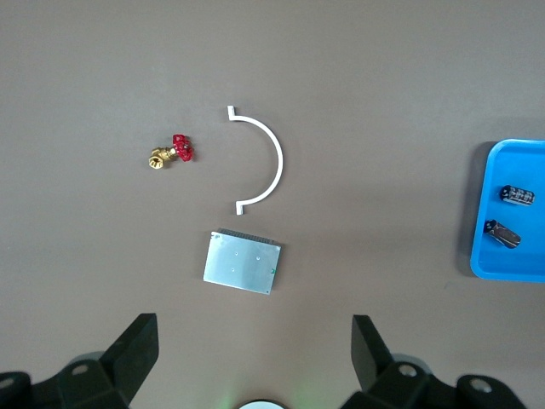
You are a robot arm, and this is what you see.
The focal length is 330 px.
Depth reading at the spot at pixel (238, 260)?
(A) 1.795 metres
(B) 1.053 metres
(C) 0.618 metres
(D) 3.059 metres
Answer: C
How far is the spot at pixel (39, 223) from where the picture was taken?
(A) 0.092 metres
(B) 0.338 metres
(C) 0.649 metres
(D) 0.176 metres
Answer: C
depth of the spot at pixel (234, 299)
(A) 0.405 metres
(B) 0.670 metres
Answer: B
How far off is the spot at pixel (71, 152) from whoever took this picture?
(A) 0.625 metres
(B) 0.130 metres
(C) 1.371 metres
(D) 0.285 metres
Answer: A
Tell me if the spot at pixel (156, 241) is nearer to the camera than 1.5 metres.
(A) No
(B) Yes
Answer: B
depth from camera for the spot at pixel (124, 168)
(A) 1.119 metres
(B) 0.629 metres
Answer: B
